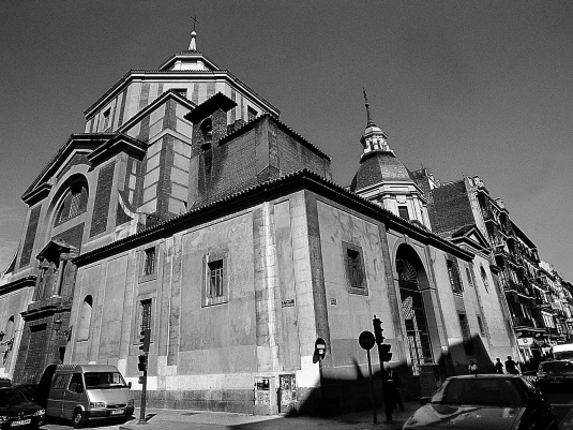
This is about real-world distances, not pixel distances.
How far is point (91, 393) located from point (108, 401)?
623 mm

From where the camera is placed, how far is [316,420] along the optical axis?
33.8 feet

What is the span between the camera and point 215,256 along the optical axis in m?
15.4

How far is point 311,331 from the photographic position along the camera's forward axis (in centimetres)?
1194

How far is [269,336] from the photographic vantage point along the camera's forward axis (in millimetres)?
12589

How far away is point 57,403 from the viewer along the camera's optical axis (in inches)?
490

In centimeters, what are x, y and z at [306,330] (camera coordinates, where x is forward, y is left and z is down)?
(1204, -69, 394)

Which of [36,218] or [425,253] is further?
[36,218]

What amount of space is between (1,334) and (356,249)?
1119 inches

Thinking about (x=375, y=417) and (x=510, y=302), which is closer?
(x=375, y=417)

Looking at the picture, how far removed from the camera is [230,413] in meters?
12.6

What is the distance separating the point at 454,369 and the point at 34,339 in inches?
1028

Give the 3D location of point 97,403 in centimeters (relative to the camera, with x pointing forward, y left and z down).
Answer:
(1151, 612, 612)

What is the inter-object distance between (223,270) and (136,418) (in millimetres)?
6067

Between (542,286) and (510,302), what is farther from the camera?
(542,286)

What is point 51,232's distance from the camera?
29168 mm

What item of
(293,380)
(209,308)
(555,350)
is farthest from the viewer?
(555,350)

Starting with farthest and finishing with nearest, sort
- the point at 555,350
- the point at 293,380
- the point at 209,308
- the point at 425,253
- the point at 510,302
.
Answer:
the point at 510,302 > the point at 555,350 > the point at 425,253 > the point at 209,308 > the point at 293,380

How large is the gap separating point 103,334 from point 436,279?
1934 cm

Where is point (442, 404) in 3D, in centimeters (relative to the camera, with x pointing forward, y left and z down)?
(593, -263, 319)

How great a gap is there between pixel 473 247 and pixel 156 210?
2775 centimetres

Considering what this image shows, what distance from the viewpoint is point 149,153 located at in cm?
2475

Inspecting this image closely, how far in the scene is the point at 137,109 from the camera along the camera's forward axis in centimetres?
3039
